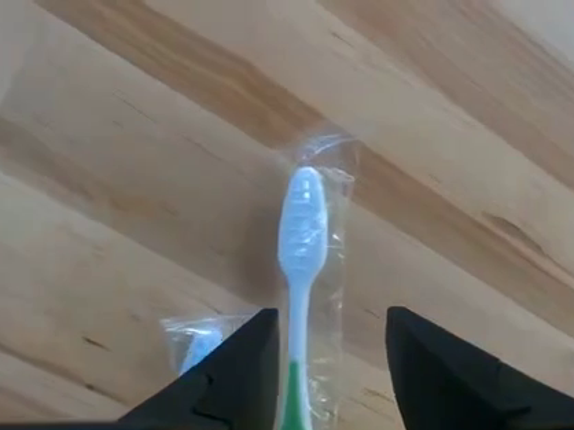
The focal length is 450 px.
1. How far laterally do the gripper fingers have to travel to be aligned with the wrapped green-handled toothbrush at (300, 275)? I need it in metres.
0.01 m left
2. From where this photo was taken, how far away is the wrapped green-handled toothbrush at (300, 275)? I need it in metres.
approx. 0.12 m
